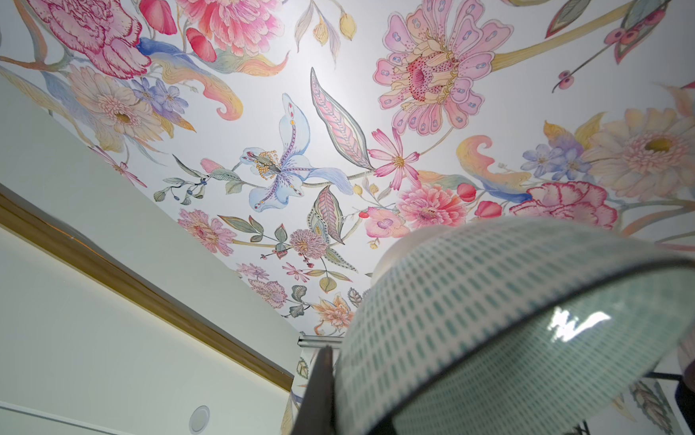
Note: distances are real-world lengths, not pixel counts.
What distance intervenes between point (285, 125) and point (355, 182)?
0.143m

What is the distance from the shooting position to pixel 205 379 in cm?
171.8

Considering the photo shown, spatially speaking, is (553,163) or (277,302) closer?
(553,163)

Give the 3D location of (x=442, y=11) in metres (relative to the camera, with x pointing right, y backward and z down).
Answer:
(0.098, -0.273, -0.199)

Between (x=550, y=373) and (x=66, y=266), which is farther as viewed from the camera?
(x=66, y=266)

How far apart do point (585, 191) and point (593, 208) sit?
3.6cm

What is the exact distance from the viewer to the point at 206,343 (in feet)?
5.693

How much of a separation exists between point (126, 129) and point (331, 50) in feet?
1.353

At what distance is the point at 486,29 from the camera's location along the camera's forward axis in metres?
0.278

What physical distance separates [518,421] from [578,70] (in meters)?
0.333

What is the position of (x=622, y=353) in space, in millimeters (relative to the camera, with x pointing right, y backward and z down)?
(91, -93, 42)

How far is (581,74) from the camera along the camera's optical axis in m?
0.289

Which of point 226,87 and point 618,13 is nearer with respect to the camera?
point 618,13

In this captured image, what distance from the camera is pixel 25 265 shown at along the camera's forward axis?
1112 millimetres

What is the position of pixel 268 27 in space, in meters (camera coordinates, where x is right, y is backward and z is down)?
(-0.095, -0.311, -0.213)

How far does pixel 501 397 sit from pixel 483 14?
31.3cm

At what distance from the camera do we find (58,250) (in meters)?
1.189

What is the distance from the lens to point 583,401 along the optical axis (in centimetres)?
10.8

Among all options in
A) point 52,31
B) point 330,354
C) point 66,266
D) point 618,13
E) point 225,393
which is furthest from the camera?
point 225,393

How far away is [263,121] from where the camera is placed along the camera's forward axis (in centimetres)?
40.6

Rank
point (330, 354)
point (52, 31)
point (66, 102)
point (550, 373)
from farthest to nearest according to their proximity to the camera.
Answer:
point (66, 102) → point (52, 31) → point (550, 373) → point (330, 354)

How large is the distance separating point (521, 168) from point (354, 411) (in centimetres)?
41.5

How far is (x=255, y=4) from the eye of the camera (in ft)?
0.973
